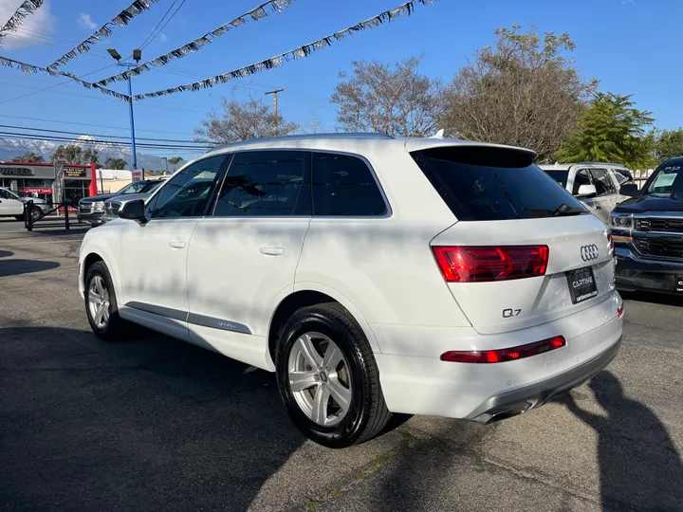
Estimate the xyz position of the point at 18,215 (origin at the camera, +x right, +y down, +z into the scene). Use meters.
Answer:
(-18.04, -2.25, 30.70)

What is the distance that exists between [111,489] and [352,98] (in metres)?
30.3

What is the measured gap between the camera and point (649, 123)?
17312 mm

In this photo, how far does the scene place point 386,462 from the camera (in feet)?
10.0

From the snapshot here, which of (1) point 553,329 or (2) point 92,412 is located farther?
(2) point 92,412

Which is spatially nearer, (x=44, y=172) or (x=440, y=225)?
(x=440, y=225)

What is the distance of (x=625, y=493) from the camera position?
8.96 ft

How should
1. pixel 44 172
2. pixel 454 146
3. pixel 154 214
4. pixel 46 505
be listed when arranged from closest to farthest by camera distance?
pixel 46 505 → pixel 454 146 → pixel 154 214 → pixel 44 172

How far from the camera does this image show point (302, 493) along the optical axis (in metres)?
2.77

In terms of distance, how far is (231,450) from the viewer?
126 inches

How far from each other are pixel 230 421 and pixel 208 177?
187 centimetres

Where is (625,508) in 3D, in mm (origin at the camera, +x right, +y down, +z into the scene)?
(1345, 1197, 2602)

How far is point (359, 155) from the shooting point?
326 cm

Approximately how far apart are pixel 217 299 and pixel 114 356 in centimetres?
174

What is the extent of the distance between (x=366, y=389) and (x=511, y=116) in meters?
23.1

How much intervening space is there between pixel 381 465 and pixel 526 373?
957mm

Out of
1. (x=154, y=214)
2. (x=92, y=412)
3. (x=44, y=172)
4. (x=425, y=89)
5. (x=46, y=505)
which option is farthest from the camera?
(x=44, y=172)

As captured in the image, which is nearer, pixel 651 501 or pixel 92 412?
pixel 651 501

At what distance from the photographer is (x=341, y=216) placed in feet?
10.5

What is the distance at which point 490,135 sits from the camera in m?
24.2

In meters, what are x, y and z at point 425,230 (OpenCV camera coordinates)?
(0.42, -0.13, 2.76)

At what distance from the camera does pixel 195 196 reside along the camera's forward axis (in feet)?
14.3

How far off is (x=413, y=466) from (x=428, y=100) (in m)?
29.4
